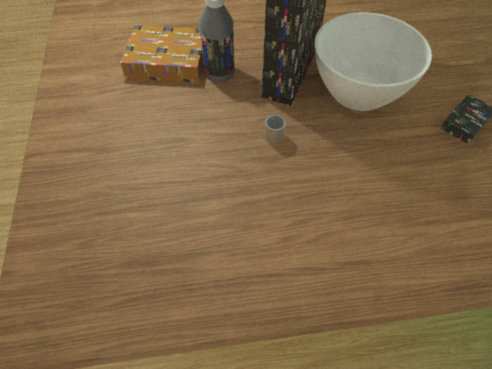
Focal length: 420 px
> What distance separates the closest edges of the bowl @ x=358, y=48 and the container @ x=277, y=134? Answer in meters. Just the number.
0.094
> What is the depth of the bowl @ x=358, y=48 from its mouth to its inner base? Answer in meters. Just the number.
0.093
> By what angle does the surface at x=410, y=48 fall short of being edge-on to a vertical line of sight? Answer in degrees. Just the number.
17
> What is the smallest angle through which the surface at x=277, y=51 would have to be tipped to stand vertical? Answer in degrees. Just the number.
0
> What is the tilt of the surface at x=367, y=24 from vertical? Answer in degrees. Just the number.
13
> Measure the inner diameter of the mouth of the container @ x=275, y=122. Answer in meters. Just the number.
0.028
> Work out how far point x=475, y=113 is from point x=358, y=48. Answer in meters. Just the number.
0.230
